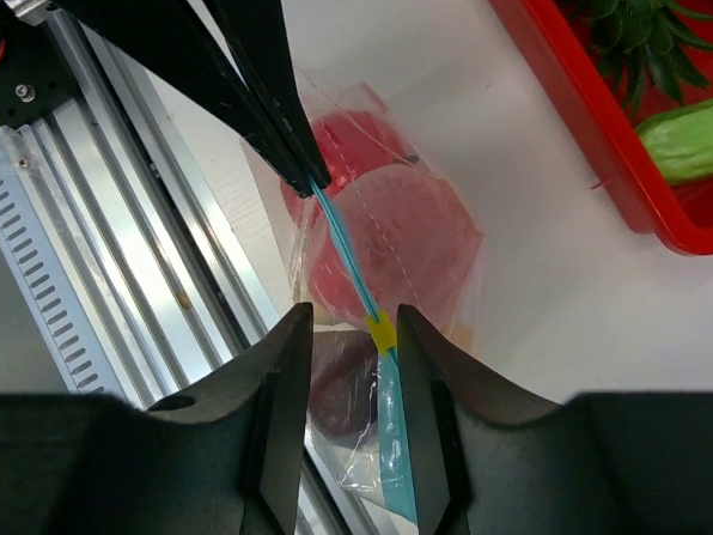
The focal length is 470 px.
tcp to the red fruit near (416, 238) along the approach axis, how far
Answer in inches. 1.6 inches
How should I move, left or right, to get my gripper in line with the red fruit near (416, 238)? Right
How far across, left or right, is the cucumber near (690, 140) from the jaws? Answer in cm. Right by 19.7 centimeters
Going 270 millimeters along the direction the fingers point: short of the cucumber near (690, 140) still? No
